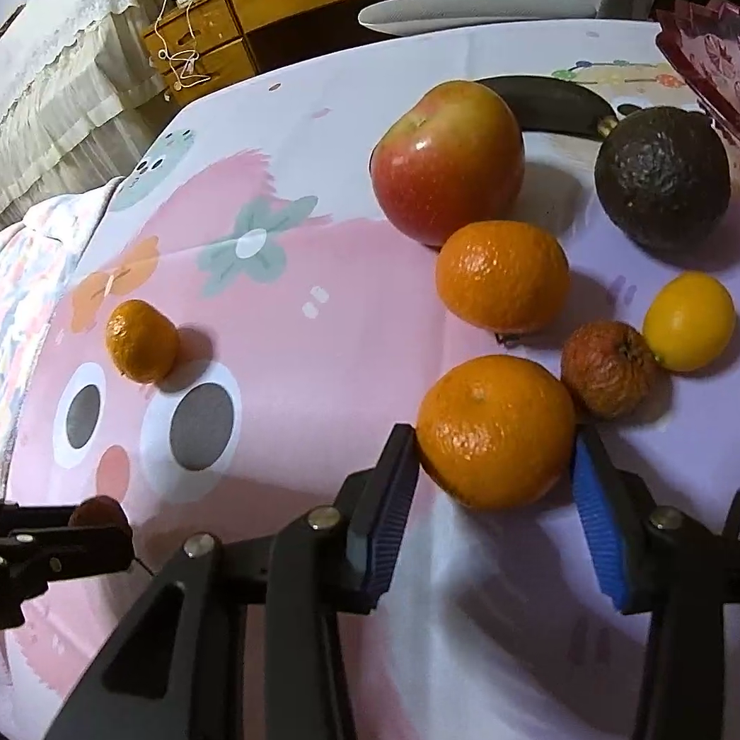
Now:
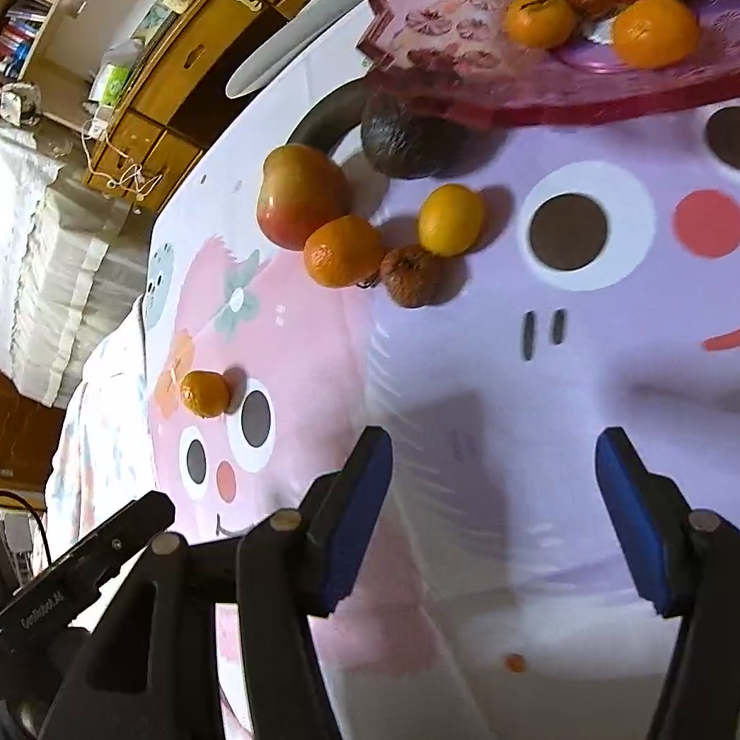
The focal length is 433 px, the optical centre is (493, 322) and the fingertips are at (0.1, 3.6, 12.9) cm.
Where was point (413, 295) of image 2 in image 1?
[625, 403]
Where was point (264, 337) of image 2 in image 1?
[272, 316]
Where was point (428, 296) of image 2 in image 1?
[631, 412]
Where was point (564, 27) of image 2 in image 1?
out of view
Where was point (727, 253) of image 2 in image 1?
out of view
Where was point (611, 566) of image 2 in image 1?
out of view
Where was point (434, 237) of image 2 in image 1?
[676, 336]
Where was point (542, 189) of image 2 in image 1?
out of view
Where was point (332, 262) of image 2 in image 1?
[513, 283]
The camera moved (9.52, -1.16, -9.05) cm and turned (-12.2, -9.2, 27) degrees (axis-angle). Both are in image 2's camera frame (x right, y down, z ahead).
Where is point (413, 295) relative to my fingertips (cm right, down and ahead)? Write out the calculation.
Match in image 1: (625, 403)
Lens distortion: small
Corrected for the turn = (625, 403) rotated by (12.2, 9.2, -27) degrees = (706, 225)
Parallax in x = 706 - 413 = 293 px
Pixels from centre = 706 - 493 = 213 px
Depth = (focal length * move right - pixels from centre * move ahead) / parallax = (433 * 9.52 - 213 * (-9.05)) / 293 = (4122.16 - (-1927.65)) / 293 = 6049.81 / 293 = 20.6 cm
Right of the camera = (x - centre x) * depth / focal length = (413 - 493) * 20.6 / 433 = -3.8 cm
Down from the camera = (y - centre y) * depth / focal length = (295 - 322) * 20.6 / 433 = -1.3 cm
From the fingertips = (right, down, depth) - fingertips = (-3.8, -1.3, 20.6) - (0.1, 3.6, 12.9) = (-3.9, -4.9, 7.7) cm
Between the fingers? no
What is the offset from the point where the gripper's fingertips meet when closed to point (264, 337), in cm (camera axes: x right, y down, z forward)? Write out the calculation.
Match in image 1: (272, 316)
Lens distortion: too large to triangulate
Depth ≈ 28.2 cm
Right of the camera ≈ -16.5 cm
Down from the camera ≈ 1.1 cm
From the fingertips = (right, down, depth) - fingertips = (-16.5, 1.1, 28.2) - (0.1, 3.6, 12.9) = (-16.6, -2.5, 15.3) cm
Between the fingers? no
